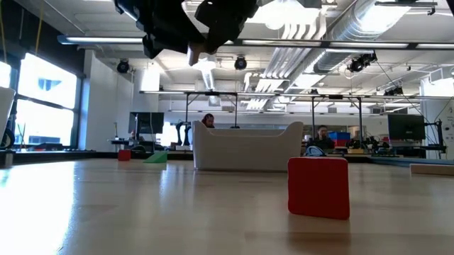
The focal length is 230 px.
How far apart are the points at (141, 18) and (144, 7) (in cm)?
1.9
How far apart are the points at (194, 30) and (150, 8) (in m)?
0.07
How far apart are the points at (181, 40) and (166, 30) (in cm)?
3.2
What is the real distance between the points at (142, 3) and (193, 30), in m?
0.08
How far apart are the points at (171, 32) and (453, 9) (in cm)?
44.9
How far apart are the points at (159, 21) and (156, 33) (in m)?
0.05
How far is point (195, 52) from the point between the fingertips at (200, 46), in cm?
1.5
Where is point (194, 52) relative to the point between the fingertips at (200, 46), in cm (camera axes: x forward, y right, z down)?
0.9, -1.2, 0.6
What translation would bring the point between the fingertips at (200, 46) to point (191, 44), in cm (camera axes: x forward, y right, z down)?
1.0, -1.5, -0.6
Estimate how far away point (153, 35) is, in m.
0.39
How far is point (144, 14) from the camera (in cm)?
36.4
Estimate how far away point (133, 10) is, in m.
0.35
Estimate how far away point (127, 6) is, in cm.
35.2
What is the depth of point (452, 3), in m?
0.36
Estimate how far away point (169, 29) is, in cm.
34.6
